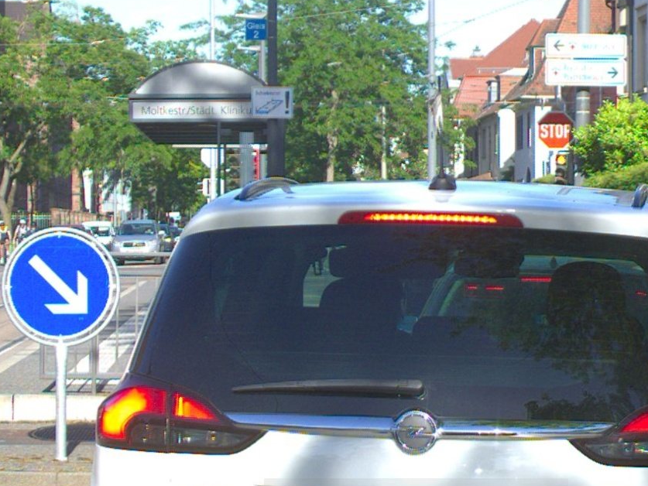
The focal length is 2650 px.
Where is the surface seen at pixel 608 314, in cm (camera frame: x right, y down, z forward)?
(67, 17, 627)

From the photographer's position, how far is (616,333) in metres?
6.24

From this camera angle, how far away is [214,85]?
3149cm

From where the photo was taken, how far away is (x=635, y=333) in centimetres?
627

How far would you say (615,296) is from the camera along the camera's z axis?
630 centimetres

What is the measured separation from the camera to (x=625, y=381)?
6201 mm

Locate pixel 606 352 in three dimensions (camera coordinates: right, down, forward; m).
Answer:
(0.66, 0.26, 6.20)

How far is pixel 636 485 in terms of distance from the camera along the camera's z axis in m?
6.21

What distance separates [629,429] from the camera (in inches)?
249

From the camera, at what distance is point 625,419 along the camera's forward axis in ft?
20.5

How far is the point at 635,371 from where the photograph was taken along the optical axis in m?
6.26

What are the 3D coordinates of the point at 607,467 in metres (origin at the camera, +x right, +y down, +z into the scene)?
(0.66, 0.52, 6.21)
